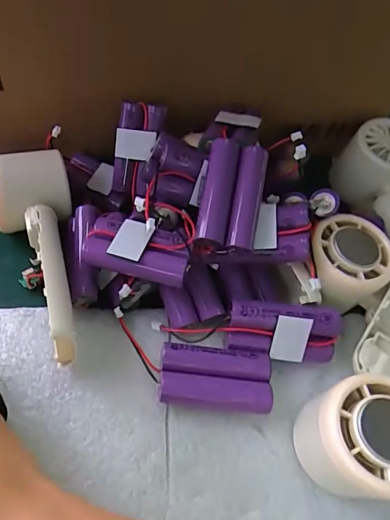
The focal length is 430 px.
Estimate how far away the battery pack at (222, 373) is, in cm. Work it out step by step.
Edge pixels: (159, 375), (271, 389)
Real size ≈ 6.8 cm
Apparent size = sqrt((271 - 159)^2 + (389 - 375)^2) = 113 px
Distance = focal length * real size / apparent size = 430 * 6.8 / 113 = 25.9 cm
